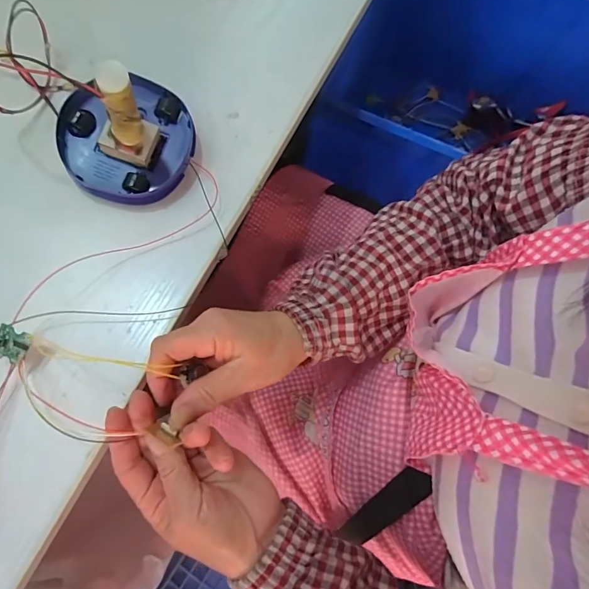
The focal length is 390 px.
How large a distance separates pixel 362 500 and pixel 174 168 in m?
0.33

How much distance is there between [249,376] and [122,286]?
13.2 cm

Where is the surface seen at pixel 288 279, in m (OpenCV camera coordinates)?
(-0.012, -0.019, 0.519)

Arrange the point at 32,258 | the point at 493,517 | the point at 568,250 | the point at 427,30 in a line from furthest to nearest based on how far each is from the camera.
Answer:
the point at 427,30 → the point at 32,258 → the point at 568,250 → the point at 493,517

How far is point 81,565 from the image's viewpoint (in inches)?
16.20

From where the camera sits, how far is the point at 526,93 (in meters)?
0.83

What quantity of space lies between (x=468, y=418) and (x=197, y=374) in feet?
0.57

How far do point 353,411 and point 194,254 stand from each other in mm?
207

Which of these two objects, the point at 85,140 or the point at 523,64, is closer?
the point at 85,140

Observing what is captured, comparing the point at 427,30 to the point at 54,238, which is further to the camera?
the point at 427,30

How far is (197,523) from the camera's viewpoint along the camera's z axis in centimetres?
22.9

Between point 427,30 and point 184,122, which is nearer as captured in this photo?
point 184,122

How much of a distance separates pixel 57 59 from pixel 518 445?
1.559 feet

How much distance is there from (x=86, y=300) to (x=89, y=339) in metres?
0.03

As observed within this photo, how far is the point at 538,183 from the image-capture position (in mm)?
295

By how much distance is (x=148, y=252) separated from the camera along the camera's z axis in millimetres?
308

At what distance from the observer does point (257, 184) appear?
1.141 feet

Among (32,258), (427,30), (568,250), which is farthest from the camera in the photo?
(427,30)

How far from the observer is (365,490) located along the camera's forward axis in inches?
13.77

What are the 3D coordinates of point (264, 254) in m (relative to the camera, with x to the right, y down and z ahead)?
(-0.048, -0.057, 0.563)

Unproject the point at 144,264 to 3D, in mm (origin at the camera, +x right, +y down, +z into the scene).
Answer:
(-125, -25, 307)

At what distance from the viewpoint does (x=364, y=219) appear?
1.748 feet

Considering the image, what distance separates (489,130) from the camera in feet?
2.74
